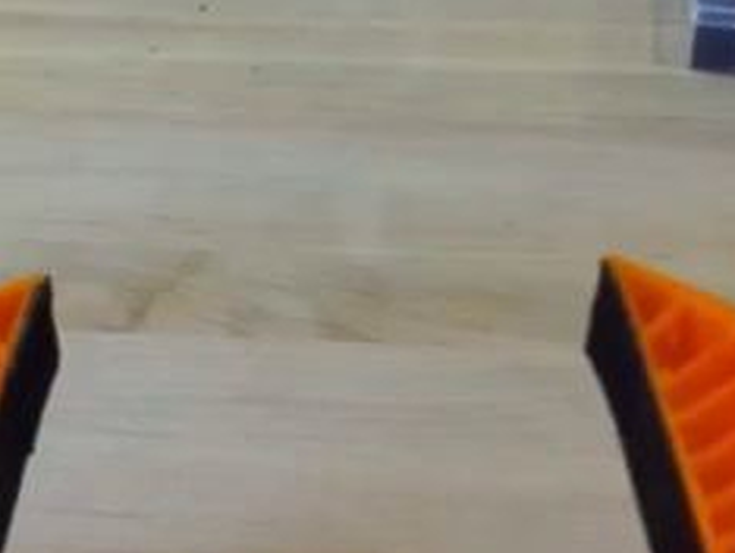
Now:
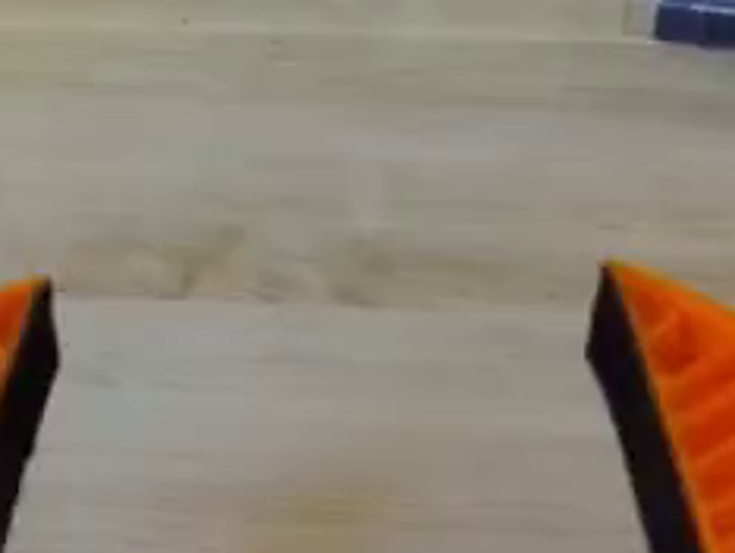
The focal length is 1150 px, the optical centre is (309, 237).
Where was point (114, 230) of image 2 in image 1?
[51, 257]
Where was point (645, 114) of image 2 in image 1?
[689, 142]
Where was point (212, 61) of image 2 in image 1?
[181, 87]
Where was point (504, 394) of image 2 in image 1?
[539, 444]
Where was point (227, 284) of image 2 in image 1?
[187, 316]
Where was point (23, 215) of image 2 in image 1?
out of view
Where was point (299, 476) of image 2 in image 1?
[272, 543]
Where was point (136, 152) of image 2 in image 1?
[85, 176]
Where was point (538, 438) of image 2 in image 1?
[587, 498]
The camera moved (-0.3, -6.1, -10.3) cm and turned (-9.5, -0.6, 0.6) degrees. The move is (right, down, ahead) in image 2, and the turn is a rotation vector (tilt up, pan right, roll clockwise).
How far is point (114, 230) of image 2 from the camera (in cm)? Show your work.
In image 1: (51, 257)
Lens distortion: small
Without the rotation = (51, 257) rotated by (9.5, 0.6, -0.6) degrees = (60, 68)
Disparity in y = 68 - 230 = -162 px
Pixels from centre = 68 - 237 = -169 px
Depth = (focal length * move down - pixels from centre * move ahead) / disparity = (1150 * (-6.1) - (-169) * (-10.3)) / (-162) = (-7015 - 1740.7) / (-162) = -8755.7 / (-162) = 54.0 cm
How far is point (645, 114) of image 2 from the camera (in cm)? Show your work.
In image 1: (689, 142)
Lens distortion: small
Without the rotation = (689, 142) rotated by (9.5, 0.6, -0.6) degrees = (711, -59)
Disparity in y = -59 - 114 = -173 px
Pixels from centre = -59 - 237 = -296 px
Depth = (focal length * move down - pixels from centre * move ahead) / disparity = (1150 * (-6.1) - (-296) * (-10.3)) / (-173) = (-7015 - 3048.8) / (-173) = -10063.8 / (-173) = 58.2 cm
